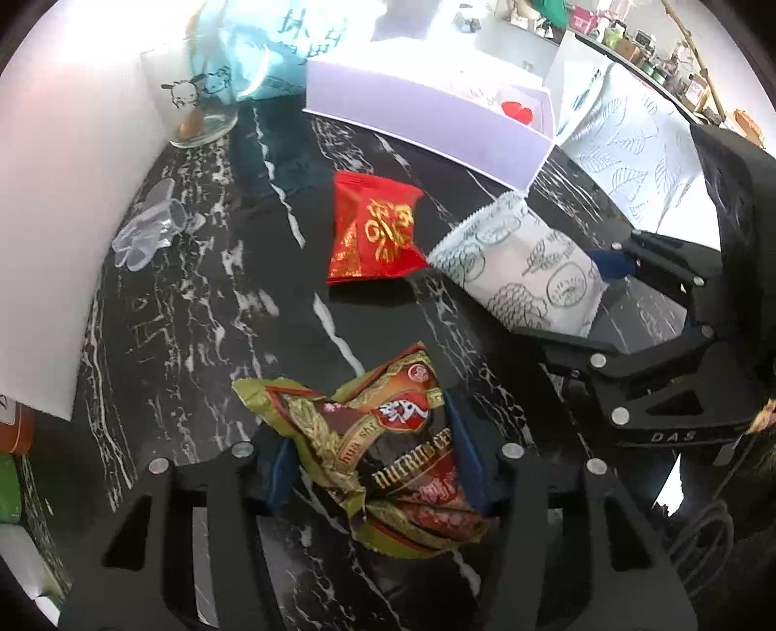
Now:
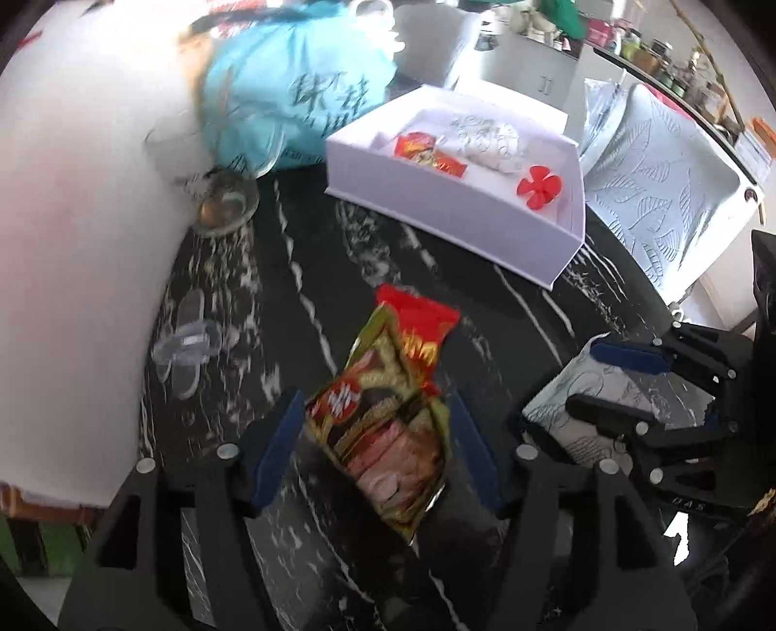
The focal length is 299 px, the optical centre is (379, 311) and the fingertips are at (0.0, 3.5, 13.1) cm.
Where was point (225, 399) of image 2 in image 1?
[182, 279]
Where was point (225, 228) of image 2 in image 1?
[202, 140]
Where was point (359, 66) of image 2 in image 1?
[344, 11]
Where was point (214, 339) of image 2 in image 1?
[178, 218]
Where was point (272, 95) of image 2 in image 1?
[261, 22]
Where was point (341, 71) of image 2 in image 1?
[327, 9]
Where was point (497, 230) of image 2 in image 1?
[467, 131]
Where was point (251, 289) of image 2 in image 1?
[222, 182]
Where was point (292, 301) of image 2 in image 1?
[262, 190]
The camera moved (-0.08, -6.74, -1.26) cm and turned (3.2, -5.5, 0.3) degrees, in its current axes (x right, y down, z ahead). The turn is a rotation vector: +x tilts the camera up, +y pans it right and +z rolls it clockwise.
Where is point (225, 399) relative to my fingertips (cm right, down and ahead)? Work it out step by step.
In image 1: (182, 279)
Lens distortion: too large to triangulate
Depth by eye: about 17.0 cm
Right of the camera: about -10.0 cm
Down from the camera: about 5.7 cm
From the fingertips = (right, down, depth) - fingertips = (-10.0, 5.7, 17.0) - (0.0, 3.5, 13.1) = (-10.0, 2.2, 3.9) cm
Between the fingers? no
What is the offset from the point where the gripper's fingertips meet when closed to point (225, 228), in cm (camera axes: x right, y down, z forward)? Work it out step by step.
In image 1: (202, 140)
Lens distortion: too large to triangulate
Depth by eye: about 23.6 cm
Right of the camera: about -13.8 cm
Down from the camera: about -7.5 cm
From the fingertips = (right, down, depth) - fingertips = (-13.8, -7.5, 23.6) - (0.0, 3.5, 13.1) = (-13.8, -11.0, 10.5) cm
Between the fingers? no
